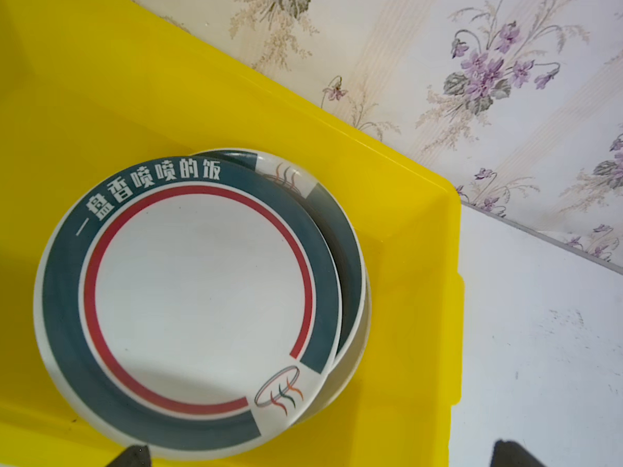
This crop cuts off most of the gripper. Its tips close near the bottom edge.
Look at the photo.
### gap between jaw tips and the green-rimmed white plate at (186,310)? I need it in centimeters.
15.1 centimetres.

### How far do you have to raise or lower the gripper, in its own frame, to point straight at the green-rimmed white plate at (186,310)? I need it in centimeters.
3.4 centimetres down.

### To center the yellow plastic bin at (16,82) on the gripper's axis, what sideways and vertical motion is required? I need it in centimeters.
23.2 centimetres left, 8.4 centimetres up.

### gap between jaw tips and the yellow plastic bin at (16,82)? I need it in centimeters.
34.4 centimetres.

